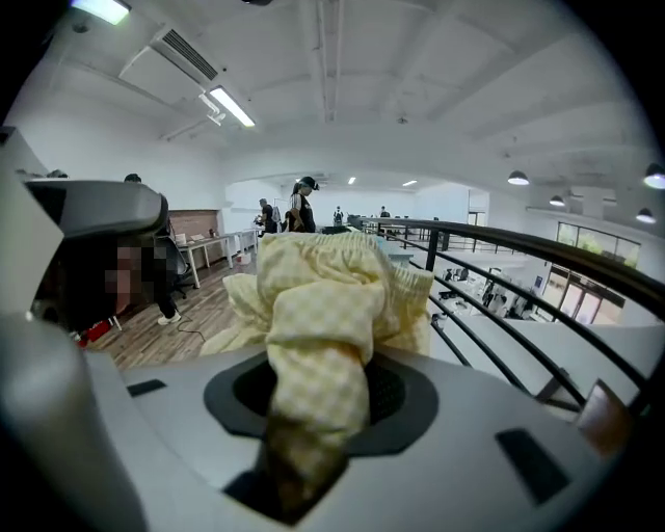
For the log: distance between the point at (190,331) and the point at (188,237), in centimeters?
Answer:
Looks like 210.1 cm.
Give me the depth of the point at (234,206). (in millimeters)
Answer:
That's 3807 mm.
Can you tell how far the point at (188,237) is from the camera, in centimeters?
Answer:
The camera is 240.9 cm from the point at (188,237).
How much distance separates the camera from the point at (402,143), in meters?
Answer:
Close to 2.854 m.
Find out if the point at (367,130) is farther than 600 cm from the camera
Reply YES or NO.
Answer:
NO.
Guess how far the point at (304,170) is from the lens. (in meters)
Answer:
About 3.208 m from the camera.
